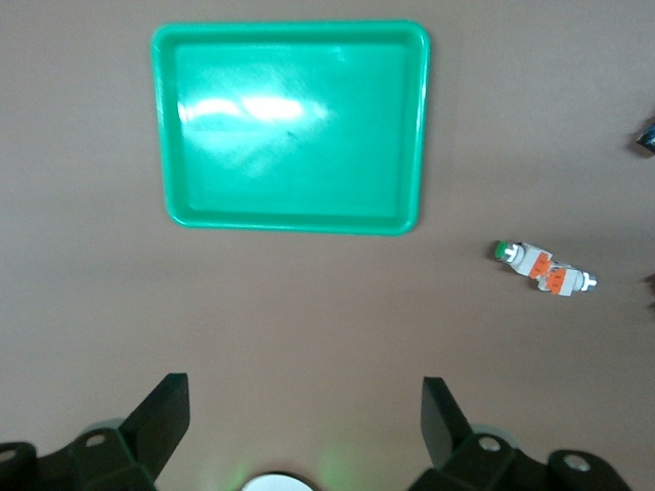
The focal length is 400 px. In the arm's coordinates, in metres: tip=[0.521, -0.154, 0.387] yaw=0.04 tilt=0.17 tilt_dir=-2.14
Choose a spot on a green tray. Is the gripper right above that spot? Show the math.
Green tray: pixel (292, 122)
Spot straight below the gripper: (351, 232)
Error right in the image ≈ -0.076 m
Error up in the image ≈ 0.142 m
Image right, in the arm's axes = (cos(yaw), sin(yaw)) = (cos(0.04), sin(0.04)) = (0.999, 0.040)
Image up, in the arm's axes = (-sin(yaw), cos(yaw)) = (-0.040, 0.999)
Move = error right × image right + error up × image up = -0.076 × (0.999, 0.040) + 0.142 × (-0.040, 0.999) = (-0.082, 0.139) m
Goal = tip + move = (0.521, -0.154) + (-0.082, 0.139) = (0.439, -0.015) m
Length of the move = √((-0.082)² + 0.139²) = 0.161 m
Lined up (within 0.02 m)? 0.161 ≥ 0.02, so no
